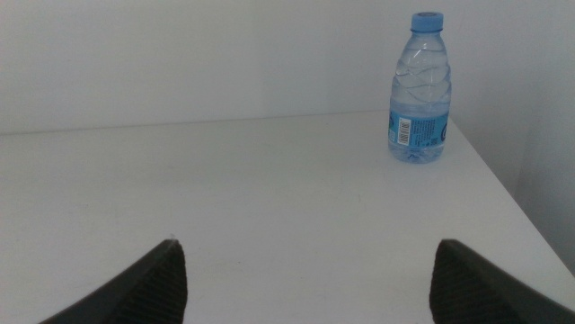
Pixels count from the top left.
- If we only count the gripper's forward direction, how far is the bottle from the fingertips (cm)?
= 34
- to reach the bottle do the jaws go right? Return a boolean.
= true
